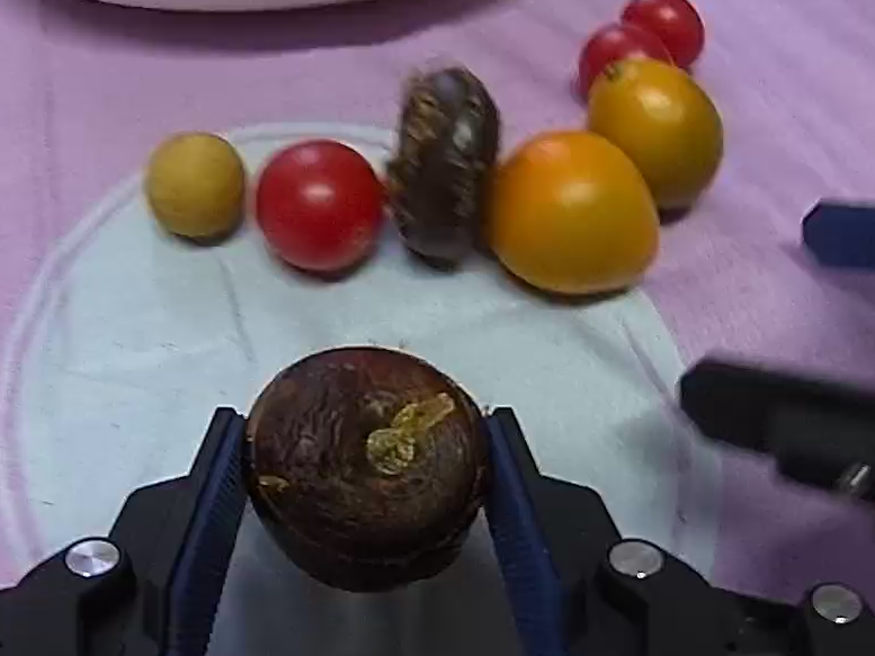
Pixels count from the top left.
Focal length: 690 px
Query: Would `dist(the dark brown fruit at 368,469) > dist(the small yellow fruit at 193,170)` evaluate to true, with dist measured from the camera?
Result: no
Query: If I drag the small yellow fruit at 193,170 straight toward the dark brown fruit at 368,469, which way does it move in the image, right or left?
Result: right
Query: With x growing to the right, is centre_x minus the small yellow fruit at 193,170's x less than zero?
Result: no
